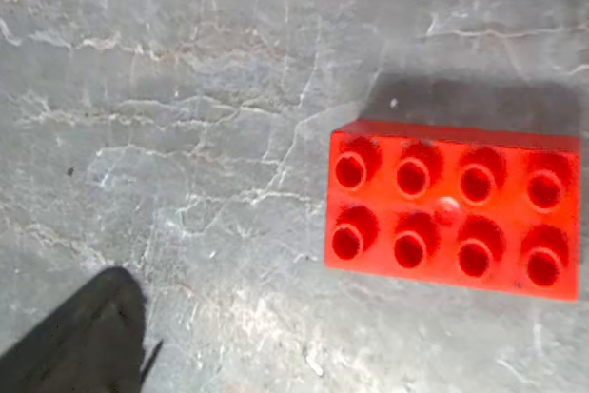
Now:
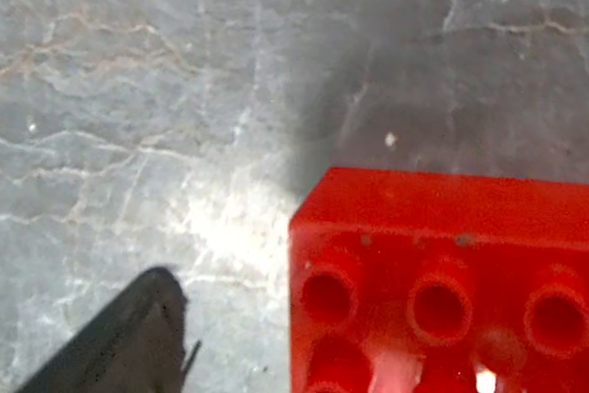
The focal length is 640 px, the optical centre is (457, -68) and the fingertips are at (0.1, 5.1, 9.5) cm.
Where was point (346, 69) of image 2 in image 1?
[370, 58]
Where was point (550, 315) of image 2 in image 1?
[471, 181]
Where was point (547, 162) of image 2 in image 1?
[487, 117]
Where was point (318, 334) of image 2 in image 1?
[343, 197]
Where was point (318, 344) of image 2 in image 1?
[343, 205]
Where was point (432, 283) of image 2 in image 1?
[407, 162]
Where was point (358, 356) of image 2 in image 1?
[365, 210]
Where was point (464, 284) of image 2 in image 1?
[425, 163]
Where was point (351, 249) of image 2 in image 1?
[364, 144]
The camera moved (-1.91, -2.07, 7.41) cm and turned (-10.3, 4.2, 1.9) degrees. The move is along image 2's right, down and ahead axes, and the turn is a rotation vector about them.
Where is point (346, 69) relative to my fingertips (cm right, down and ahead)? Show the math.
In image 1: (370, 58)
Lens distortion: small
Corrected for the turn = (370, 58) rotated by (10.3, -4.2, -1.9) degrees = (326, -54)
Parallax in y = -54 − 69 = -123 px
Pixels from centre = -54 − (-68) = 14 px
Depth = (focal length × move down − pixels from centre × move ahead) ÷ parallax = (640 × (-2.07) − 14 × 7.41) ÷ (-123) = (-1324.8 − 103.74) ÷ (-123) = -1428.54 ÷ (-123) = 11.6 cm
Right of the camera ≈ -2.0 cm
Down from the camera ≈ 2.3 cm
Offset = (right, down, depth) − fingertips = (-2.0, 2.3, 11.6) − (0.1, 5.1, 9.5) = (-2.1, -2.8, 2.1) cm
If I closed now, would that point be between the fingertips? no
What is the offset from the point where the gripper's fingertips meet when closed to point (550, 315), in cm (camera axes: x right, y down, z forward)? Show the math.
In image 1: (471, 181)
Lens distortion: small
Corrected for the turn = (471, 181) rotated by (10.3, -4.2, -1.9) degrees = (430, 56)
Parallax in y = 56 − 315 = -259 px
Pixels from centre = 56 − (-68) = 124 px
Depth = (focal length × move down − pixels from centre × move ahead) ÷ parallax = (640 × (-2.07) − 124 × 7.41) ÷ (-259) = (-1324.8 − 918.84) ÷ (-259) = -2243.64 ÷ (-259) = 8.7 cm
Right of the camera ≈ 1.3 cm
Down from the camera ≈ 4.8 cm
Offset = (right, down, depth) − fingertips = (1.3, 4.8, 8.7) − (0.1, 5.1, 9.5) = (1.2, -0.3, -0.8) cm
If I closed now, would that point be between the fingertips? yes
